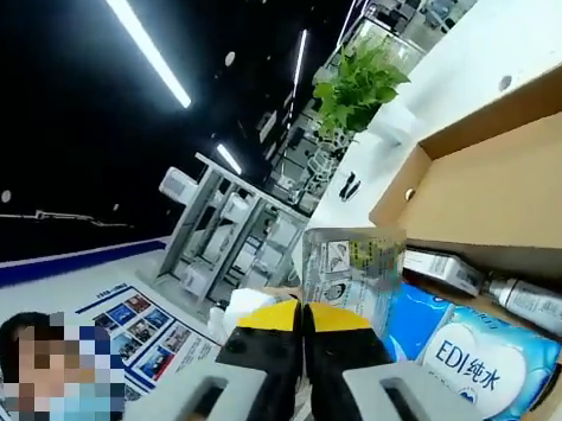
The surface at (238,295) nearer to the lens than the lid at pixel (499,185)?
No
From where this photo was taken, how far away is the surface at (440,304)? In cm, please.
Approx. 20.1 centimetres
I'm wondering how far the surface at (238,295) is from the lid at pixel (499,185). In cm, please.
Approx. 32.7 centimetres
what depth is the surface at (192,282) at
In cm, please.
Approx. 237.7 centimetres
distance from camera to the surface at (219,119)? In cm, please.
Approx. 374.0 centimetres
